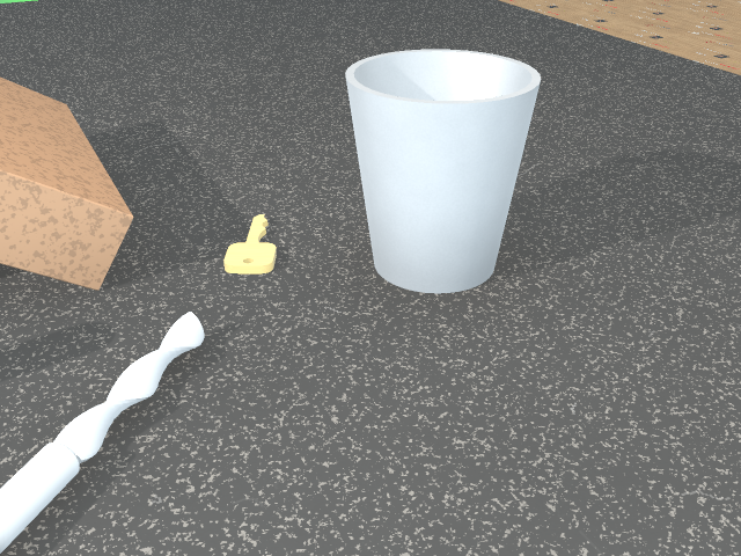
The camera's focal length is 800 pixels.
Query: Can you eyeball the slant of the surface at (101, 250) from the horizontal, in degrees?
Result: 90 deg
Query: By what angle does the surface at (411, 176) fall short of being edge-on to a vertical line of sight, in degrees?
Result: 8 deg
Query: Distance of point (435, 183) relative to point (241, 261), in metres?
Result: 0.087 m
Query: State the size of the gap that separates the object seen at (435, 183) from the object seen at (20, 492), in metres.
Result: 0.073 m
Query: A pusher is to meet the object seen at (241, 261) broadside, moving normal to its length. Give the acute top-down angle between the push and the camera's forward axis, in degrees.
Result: 89 deg
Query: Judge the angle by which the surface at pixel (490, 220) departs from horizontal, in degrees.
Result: 82 deg
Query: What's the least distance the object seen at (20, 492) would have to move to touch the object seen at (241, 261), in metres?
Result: 0.045 m
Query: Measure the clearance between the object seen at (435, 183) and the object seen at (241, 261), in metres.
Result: 0.038 m
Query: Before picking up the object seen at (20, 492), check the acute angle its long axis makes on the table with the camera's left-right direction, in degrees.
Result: 70 deg
